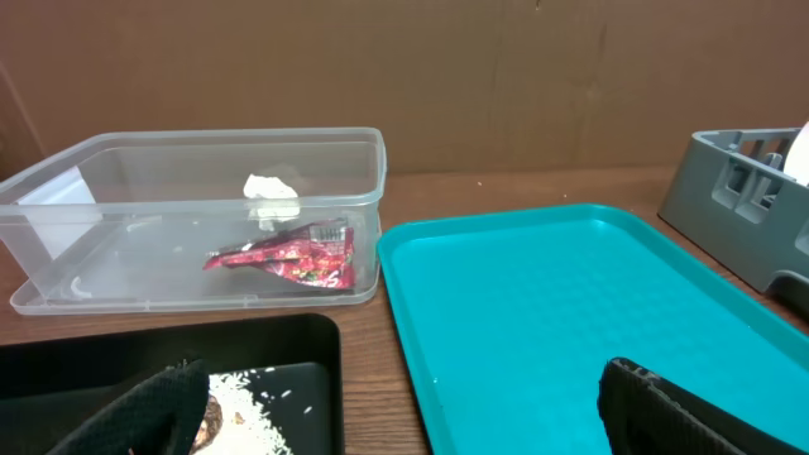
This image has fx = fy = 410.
* **the black tray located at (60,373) sideways correction:** 0.233 m to the left.
* **required vertical fingertip shift to the black tray, wrist frame:** 0.137 m down.
* **the black tray depth along approach from the gripper tips:** 0.132 m.
